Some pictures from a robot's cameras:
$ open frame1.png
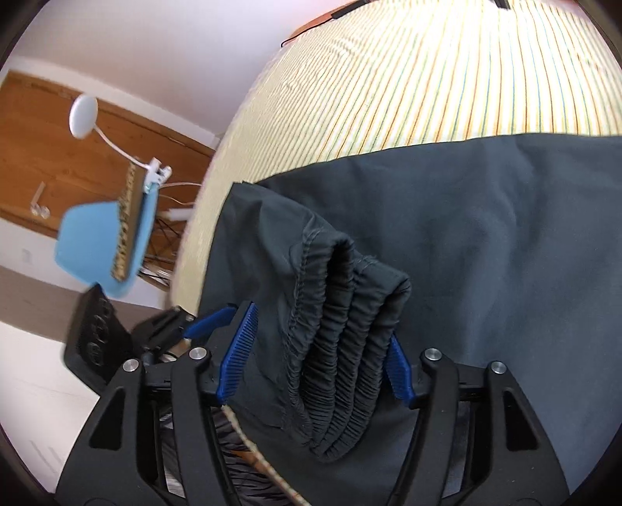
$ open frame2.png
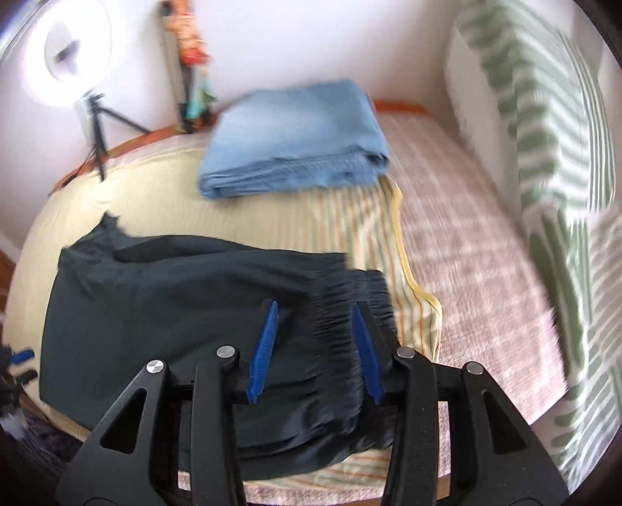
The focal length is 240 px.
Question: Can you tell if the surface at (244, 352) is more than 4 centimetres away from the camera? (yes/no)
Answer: yes

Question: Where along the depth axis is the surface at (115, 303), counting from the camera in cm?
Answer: approx. 19.0 centimetres

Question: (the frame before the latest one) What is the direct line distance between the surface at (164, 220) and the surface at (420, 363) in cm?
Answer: approx. 89.9 centimetres

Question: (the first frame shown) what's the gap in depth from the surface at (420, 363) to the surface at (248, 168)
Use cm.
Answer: approx. 18.0 centimetres

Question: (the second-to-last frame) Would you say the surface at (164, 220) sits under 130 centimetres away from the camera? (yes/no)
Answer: yes

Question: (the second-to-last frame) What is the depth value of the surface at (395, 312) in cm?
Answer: approx. 9.3 centimetres

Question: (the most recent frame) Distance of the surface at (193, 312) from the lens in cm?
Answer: approx. 17.3 centimetres

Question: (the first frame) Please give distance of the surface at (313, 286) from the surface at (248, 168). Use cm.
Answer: approx. 19.7 centimetres

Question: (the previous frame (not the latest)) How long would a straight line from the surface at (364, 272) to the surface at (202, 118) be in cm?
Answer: approx. 157.2 centimetres

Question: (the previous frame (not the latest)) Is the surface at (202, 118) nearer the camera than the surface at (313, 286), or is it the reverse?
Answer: the surface at (313, 286)

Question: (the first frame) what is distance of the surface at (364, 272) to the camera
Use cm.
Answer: approx. 9.8 centimetres

